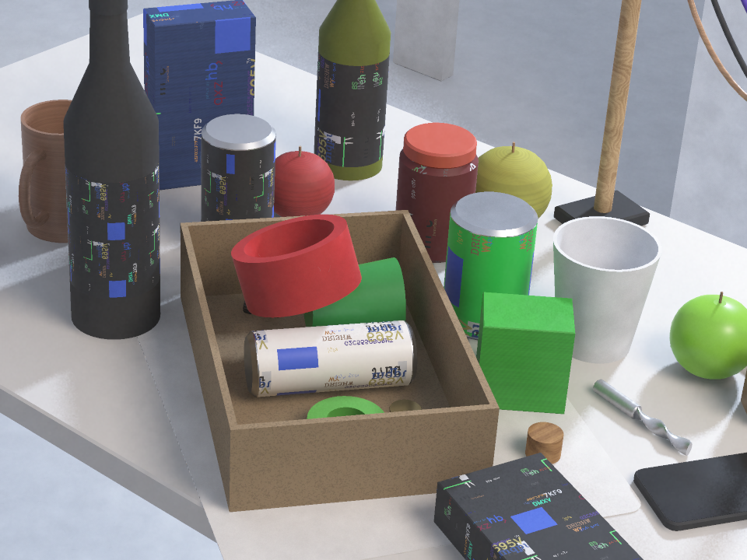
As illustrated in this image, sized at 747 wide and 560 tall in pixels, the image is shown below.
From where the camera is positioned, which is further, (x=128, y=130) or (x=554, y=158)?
(x=554, y=158)

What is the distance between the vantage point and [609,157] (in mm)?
1671

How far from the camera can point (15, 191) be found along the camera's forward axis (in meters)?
1.705

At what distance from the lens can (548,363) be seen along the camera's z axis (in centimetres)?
141.4

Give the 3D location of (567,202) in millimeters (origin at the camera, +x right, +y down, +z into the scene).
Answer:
(191, -76, 1747)

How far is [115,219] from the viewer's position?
4.711 feet

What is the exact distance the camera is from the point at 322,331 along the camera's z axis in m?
1.422

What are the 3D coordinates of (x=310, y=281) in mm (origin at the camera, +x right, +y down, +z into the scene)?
(-49, 2, 1404)

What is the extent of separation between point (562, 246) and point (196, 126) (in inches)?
15.72

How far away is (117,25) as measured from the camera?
137.5cm

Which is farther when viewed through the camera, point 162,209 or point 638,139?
point 638,139

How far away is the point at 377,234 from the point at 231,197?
5.28 inches

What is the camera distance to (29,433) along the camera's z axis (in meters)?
2.740

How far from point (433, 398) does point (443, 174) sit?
0.767 feet

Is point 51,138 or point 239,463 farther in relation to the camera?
point 51,138

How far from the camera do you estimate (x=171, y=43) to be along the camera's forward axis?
164.6 cm

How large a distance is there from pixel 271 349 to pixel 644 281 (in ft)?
1.034

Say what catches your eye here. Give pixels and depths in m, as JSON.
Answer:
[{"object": "box", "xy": [527, 350], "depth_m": 1.408}, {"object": "jar", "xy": [436, 180], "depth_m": 1.580}]
